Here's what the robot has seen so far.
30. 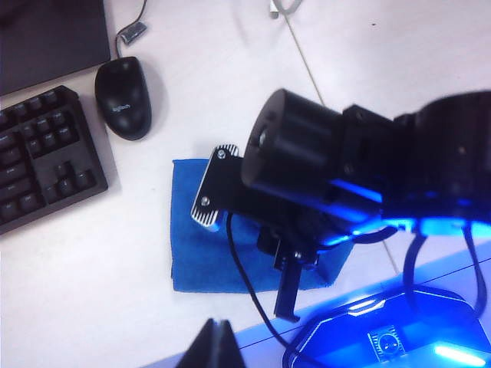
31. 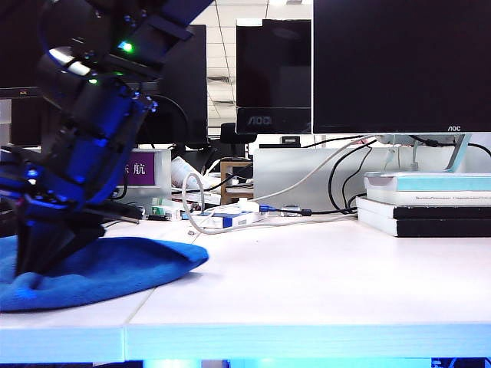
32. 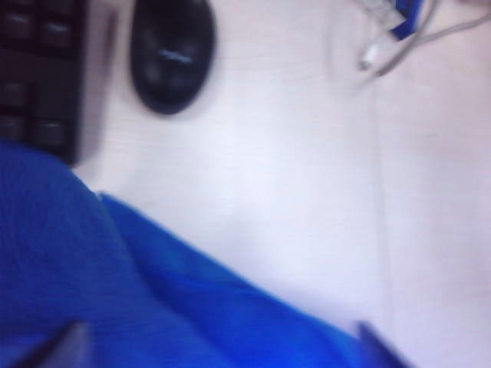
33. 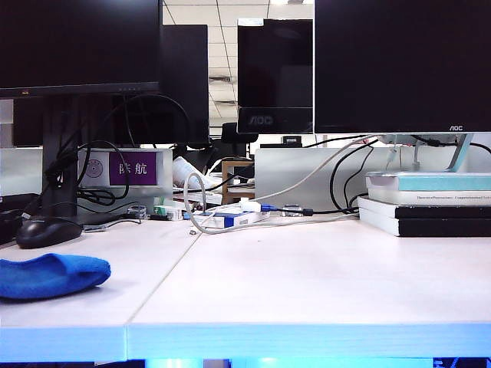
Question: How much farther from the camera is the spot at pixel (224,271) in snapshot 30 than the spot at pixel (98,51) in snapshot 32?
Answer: 13.7 centimeters

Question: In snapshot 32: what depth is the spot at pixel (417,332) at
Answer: roughly 34.8 centimeters

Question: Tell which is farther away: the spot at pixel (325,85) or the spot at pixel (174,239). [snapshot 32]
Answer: the spot at pixel (325,85)

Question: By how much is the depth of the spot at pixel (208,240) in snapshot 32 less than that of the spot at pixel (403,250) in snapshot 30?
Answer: 12.2 centimeters

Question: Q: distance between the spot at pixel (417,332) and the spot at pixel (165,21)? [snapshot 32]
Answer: roughly 35.8 centimeters

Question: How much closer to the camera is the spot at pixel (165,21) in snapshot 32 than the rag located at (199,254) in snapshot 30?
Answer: 14.8 centimeters

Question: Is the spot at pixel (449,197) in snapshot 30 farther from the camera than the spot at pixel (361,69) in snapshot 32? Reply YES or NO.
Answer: NO

